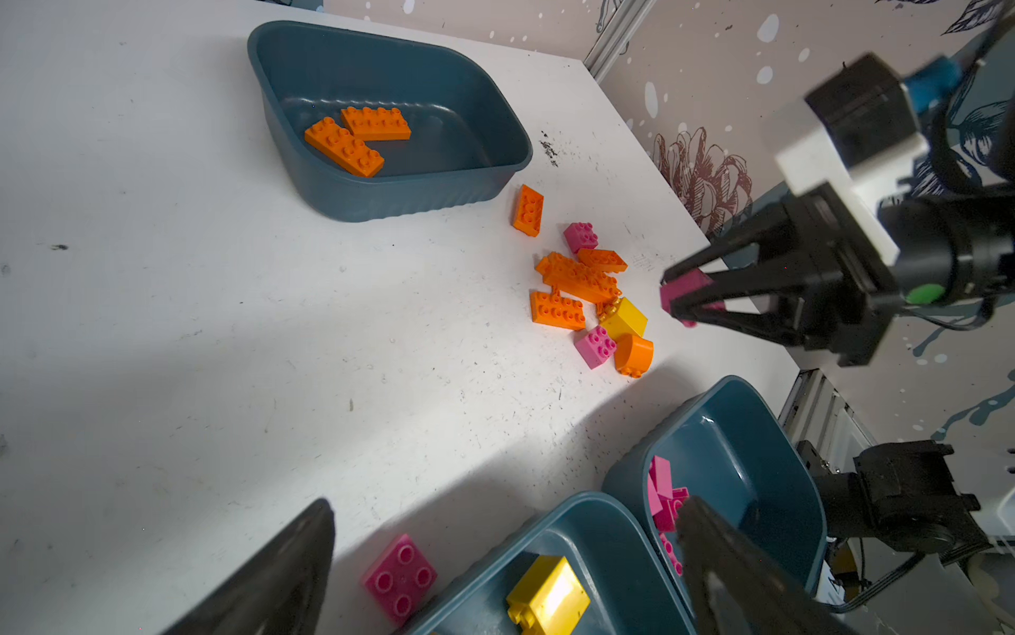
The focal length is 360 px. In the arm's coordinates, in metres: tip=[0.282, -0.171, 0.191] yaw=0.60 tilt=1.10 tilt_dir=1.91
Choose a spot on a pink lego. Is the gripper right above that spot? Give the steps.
Pink lego: at (399, 576)
Spot straight below the gripper: (373, 541)
Offset right in the picture ≈ 0.014 m
Offset up in the picture ≈ -0.017 m
Picture right, in the arm's axes = (cos(yaw), sin(yaw)) = (cos(0.60), sin(0.60)) = (0.825, 0.565)
Picture up, in the arm's axes = (-sin(yaw), cos(yaw)) = (-0.565, 0.825)
Move = offset right × picture right + offset up × picture up = 0.014 × (0.825, 0.565) + (-0.017) × (-0.565, 0.825) = (0.021, -0.006) m
Target = tip + move = (0.282, -0.171) + (0.021, -0.006) = (0.303, -0.177) m
Length of the move = √(0.021² + (-0.006)²) = 0.022 m
Lined up (within 0.02 m)? 0.022 ≥ 0.02, so no
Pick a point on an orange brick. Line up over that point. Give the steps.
Orange brick: at (382, 124)
Spot straight below the gripper: (373, 541)
Offset right in the picture ≈ -0.060 m (as if seen from straight overhead; perspective puts the point's pixel right of the landing spot)
Offset up in the picture ≈ 0.345 m
Picture right, in the arm's axes = (cos(yaw), sin(yaw)) = (cos(0.60), sin(0.60)) = (0.825, 0.565)
Picture up, in the arm's axes = (-sin(yaw), cos(yaw)) = (-0.565, 0.825)
Move = offset right × picture right + offset up × picture up = -0.060 × (0.825, 0.565) + 0.345 × (-0.565, 0.825) = (-0.244, 0.251) m
Target = tip + move = (0.282, -0.171) + (-0.244, 0.251) = (0.038, 0.080) m
Length of the move = √((-0.244)² + 0.251²) = 0.350 m
Lined up before moving (within 0.02 m)? 0.350 ≥ 0.02, so no
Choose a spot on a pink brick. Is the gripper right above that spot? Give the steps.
Pink brick: at (597, 347)
Spot straight below the gripper: (373, 541)
Offset right in the picture ≈ 0.193 m
Offset up in the picture ≈ 0.164 m
Picture right, in the arm's axes = (cos(yaw), sin(yaw)) = (cos(0.60), sin(0.60)) = (0.825, 0.565)
Picture up, in the arm's axes = (-sin(yaw), cos(yaw)) = (-0.565, 0.825)
Move = offset right × picture right + offset up × picture up = 0.193 × (0.825, 0.565) + 0.164 × (-0.565, 0.825) = (0.067, 0.244) m
Target = tip + move = (0.282, -0.171) + (0.067, 0.244) = (0.349, 0.073) m
Length of the move = √(0.067² + 0.244²) = 0.253 m
Lined up (within 0.02 m)? 0.253 ≥ 0.02, so no
